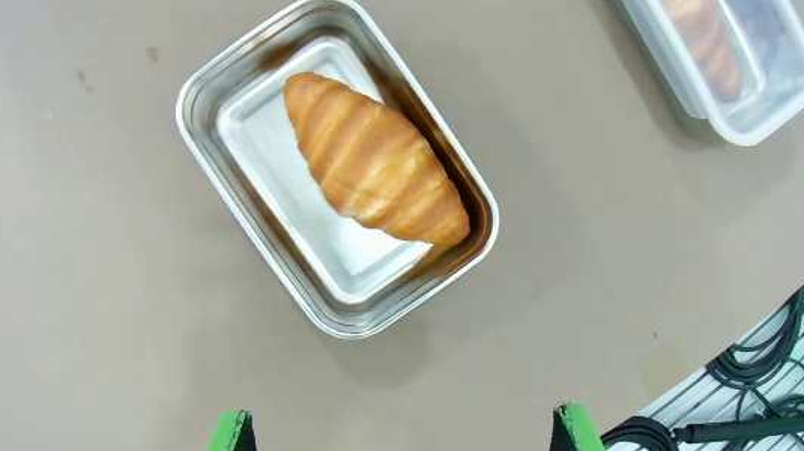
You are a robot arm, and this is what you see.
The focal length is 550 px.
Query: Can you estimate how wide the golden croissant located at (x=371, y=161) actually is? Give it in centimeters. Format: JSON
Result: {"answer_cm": 6.7}
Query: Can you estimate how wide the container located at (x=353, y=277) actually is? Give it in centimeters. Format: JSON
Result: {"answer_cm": 13.4}
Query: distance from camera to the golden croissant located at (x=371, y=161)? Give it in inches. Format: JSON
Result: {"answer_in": 12.2}
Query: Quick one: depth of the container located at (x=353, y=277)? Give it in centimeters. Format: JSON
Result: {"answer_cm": 36.5}
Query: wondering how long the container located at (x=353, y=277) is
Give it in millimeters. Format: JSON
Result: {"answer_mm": 191}
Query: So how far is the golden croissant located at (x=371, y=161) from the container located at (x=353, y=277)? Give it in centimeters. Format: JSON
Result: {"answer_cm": 8.8}
